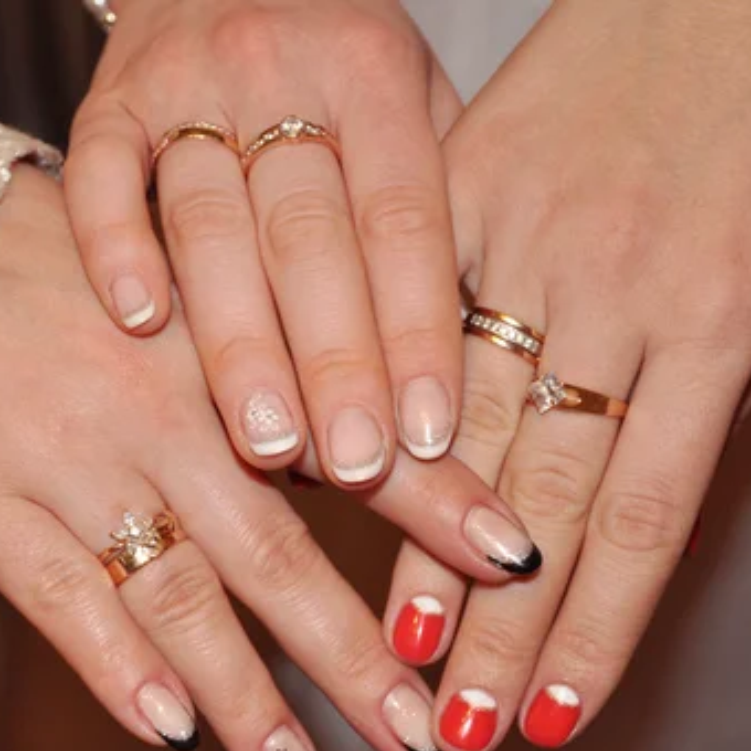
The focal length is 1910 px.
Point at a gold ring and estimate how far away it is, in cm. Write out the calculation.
Position in the image: (288, 138)
Endpoints: (241, 153), (328, 131)
Size in the image = √((328 - 241)² + (153 - 131)²) = 90 px
Physical size ≈ 1.9 cm
Depth = focal length · physical size / size in the image = 1910 · 1.9 / 90 = 40.3 cm
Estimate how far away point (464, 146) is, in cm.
41.9
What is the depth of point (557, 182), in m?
0.407
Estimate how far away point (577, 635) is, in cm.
39.8
